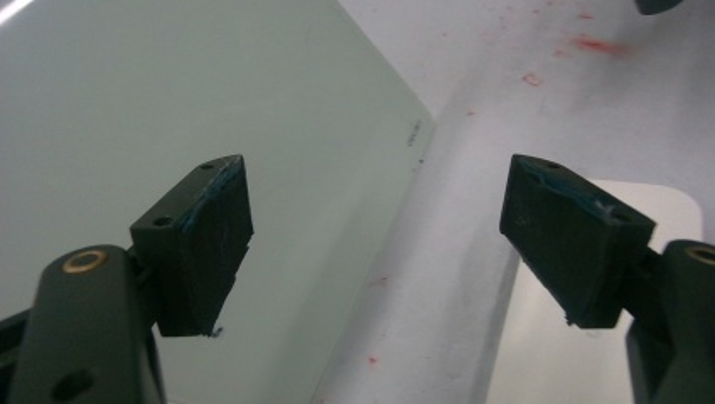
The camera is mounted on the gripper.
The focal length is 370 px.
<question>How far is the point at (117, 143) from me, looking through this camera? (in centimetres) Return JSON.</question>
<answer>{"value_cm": 14}</answer>
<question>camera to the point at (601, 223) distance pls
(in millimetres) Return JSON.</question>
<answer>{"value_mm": 72}</answer>
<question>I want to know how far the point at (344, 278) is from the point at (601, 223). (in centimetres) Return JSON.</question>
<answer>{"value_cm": 15}</answer>
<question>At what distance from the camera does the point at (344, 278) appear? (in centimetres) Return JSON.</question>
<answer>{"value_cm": 21}</answer>
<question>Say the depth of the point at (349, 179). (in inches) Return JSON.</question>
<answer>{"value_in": 8}</answer>
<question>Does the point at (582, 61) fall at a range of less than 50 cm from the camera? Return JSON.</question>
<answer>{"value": true}</answer>
